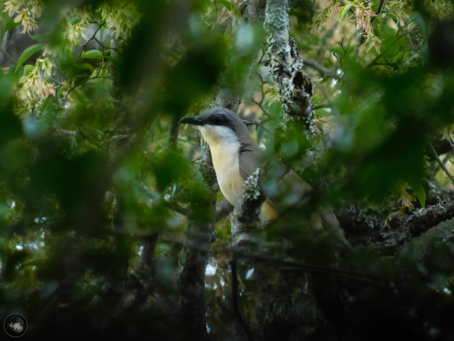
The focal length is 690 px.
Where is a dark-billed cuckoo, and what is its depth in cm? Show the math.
Pixel: (246, 162)
Endpoints: (190, 116), (350, 247)
Apparent size = sqrt((350 - 190)^2 + (247 - 116)^2) = 207 px
True size ≈ 19.0 cm
Distance from the camera = focal length * true size / apparent size = 690 * 19.0 / 207 = 63.3 cm
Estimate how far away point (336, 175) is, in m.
0.335
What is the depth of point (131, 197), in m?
0.332
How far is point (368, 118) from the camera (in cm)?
32.4
